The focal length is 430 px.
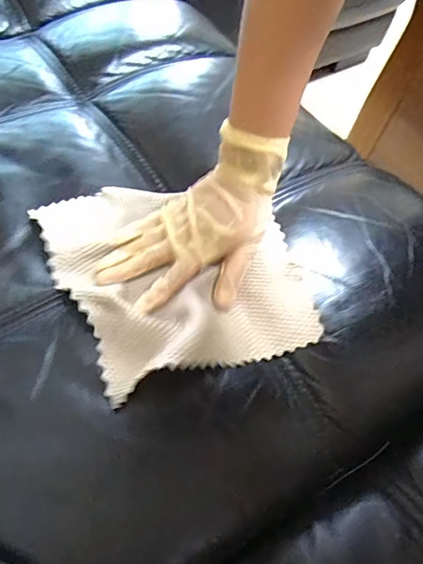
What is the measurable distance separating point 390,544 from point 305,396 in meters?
0.124

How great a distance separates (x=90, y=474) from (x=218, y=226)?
9.33 inches

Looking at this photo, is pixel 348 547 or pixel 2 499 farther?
pixel 348 547

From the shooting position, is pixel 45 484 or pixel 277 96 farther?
pixel 277 96

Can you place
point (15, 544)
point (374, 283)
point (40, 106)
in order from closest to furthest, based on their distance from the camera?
1. point (15, 544)
2. point (374, 283)
3. point (40, 106)

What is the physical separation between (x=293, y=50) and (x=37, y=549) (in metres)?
0.426

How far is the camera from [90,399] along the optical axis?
339 mm

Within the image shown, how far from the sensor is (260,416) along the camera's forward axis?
15.23 inches

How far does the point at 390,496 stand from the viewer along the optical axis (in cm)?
37.0

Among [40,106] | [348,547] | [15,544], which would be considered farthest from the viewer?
[40,106]

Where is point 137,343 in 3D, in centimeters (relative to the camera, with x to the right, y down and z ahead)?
(-6.2, 5.1, 34.9)

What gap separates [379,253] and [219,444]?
23.9 cm

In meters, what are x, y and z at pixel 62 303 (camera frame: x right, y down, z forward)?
(-0.137, 0.020, 0.379)

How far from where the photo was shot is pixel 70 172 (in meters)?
0.447

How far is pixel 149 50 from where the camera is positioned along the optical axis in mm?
587

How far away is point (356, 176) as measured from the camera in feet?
1.726

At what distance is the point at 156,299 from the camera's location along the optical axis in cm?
37.7

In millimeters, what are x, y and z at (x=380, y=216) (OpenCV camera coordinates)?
(173, -68, 465)

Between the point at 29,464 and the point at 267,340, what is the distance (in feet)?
0.729

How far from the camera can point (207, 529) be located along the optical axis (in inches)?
13.51

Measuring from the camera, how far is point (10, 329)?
0.362m

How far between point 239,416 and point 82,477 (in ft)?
0.463
